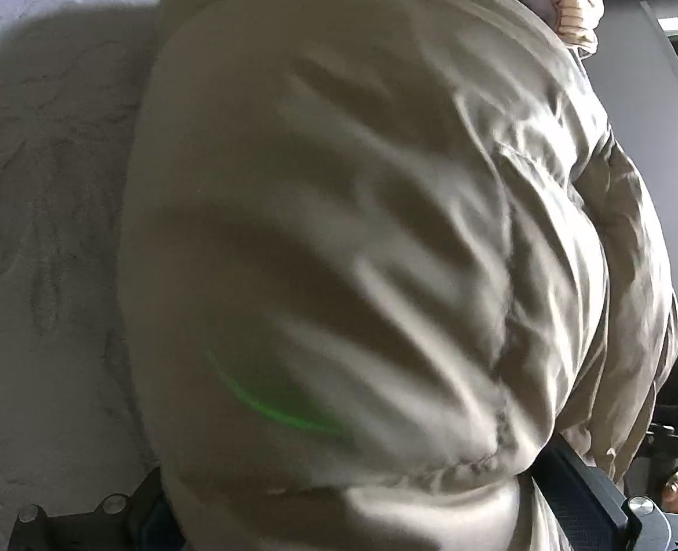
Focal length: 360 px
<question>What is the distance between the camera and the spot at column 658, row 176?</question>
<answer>~25.4 inches</answer>
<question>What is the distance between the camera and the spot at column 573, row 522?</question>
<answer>~2.5 inches</answer>
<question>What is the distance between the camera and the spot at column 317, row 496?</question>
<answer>~2.0 inches</answer>
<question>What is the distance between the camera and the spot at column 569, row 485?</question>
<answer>~2.7 inches</answer>
